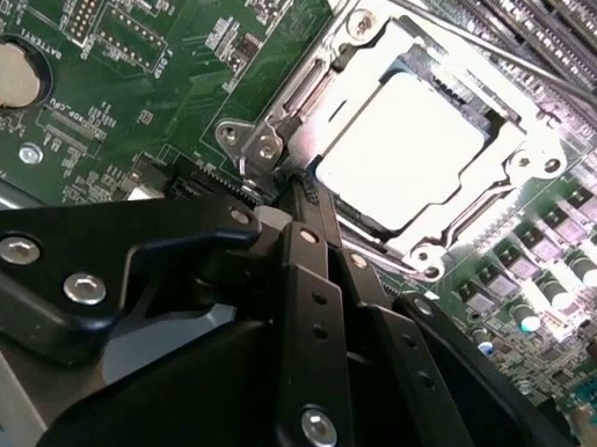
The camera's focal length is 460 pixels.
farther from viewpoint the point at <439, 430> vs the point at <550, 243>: point at <550, 243>
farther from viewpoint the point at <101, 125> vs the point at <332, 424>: point at <101, 125>
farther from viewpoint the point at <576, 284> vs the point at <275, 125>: point at <576, 284>
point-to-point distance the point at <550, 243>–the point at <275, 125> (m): 0.108
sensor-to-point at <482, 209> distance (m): 0.165
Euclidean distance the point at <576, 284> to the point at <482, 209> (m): 0.058
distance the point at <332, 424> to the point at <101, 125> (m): 0.127
